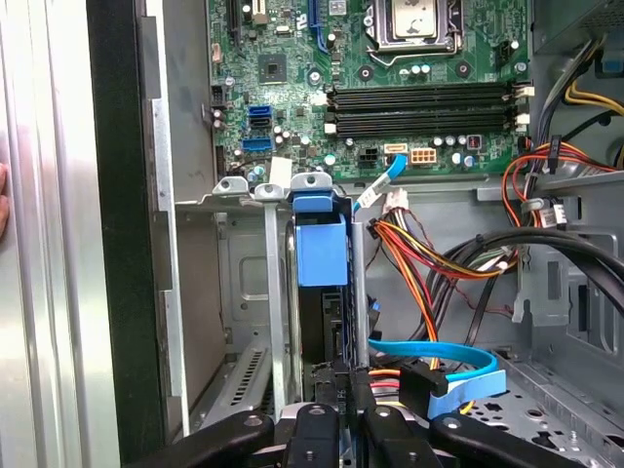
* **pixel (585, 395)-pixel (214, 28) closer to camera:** pixel (585, 395)
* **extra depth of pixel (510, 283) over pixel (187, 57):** 2.3 inches
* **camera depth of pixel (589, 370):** 9.8 inches
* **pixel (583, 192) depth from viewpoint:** 9.7 inches
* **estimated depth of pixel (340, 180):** 12.2 inches
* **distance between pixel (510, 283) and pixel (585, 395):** 3.8 inches
